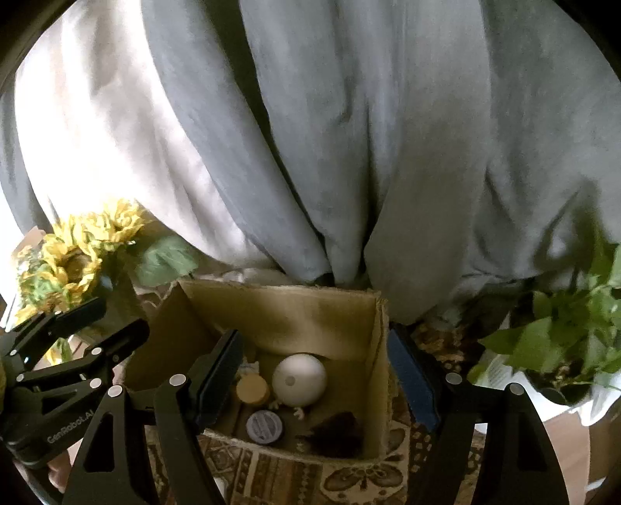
(1) Of the surface at (x=267, y=271) and the white round toy at (x=299, y=380), which one is farther from the camera?
Options: the surface at (x=267, y=271) | the white round toy at (x=299, y=380)
Solution: the surface at (x=267, y=271)
(2) Is the distance from the camera to the grey curtain at (x=349, y=136) greater than the distance to the open cardboard box at (x=280, y=311)?
Options: Yes | No
Solution: No
(3) Find the distance between the grey round lid at (x=265, y=425) and the open cardboard box at (x=280, y=311).
Options: 7.9 centimeters | 25.7 centimeters | 14.2 centimeters
Solution: 14.2 centimeters
(4) Tell me how far into the scene the yellow-lidded jar at (x=253, y=389) sits, measured from the camera.
Options: 25.0 centimeters | 16.3 centimeters
Solution: 25.0 centimeters
(5) How far does the grey round lid at (x=265, y=425) lie from the point of view of this shot?
Options: 23.3 centimeters | 15.7 centimeters
Solution: 23.3 centimeters
